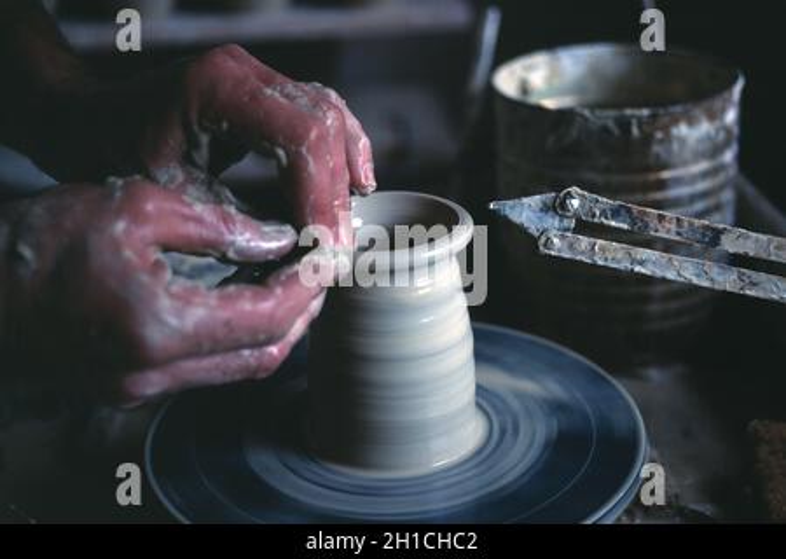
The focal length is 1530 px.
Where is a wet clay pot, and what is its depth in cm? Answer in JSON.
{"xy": [397, 346], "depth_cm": 71.6}
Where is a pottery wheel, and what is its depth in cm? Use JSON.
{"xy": [500, 481], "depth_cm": 72.4}
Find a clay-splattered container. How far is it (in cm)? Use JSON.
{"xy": [615, 159], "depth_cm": 84.3}
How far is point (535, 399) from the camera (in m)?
0.78
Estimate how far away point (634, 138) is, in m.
0.84
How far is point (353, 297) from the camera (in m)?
0.71
